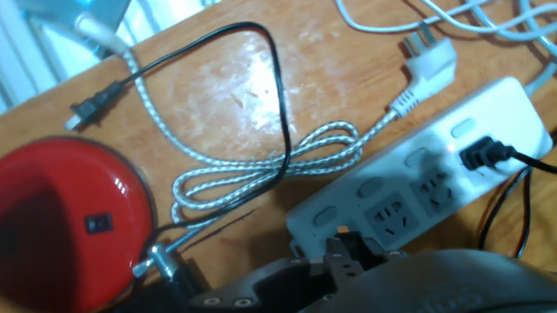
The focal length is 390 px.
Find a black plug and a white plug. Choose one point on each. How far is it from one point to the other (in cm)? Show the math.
Black plug: at (488, 151), depth: about 29.0 cm
White plug: at (432, 63), depth: about 30.2 cm
Gap in the image plane: about 7.7 cm
Depth gap = 30.2 - 29.0 = 1.2 cm
Total distance = sqrt(gap in the image plane^2 + depth gap^2) = sqrt(7.7^2 + 1.2^2) = 7.8 cm
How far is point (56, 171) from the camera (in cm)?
30.3
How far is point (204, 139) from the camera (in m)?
0.332
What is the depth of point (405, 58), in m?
0.333
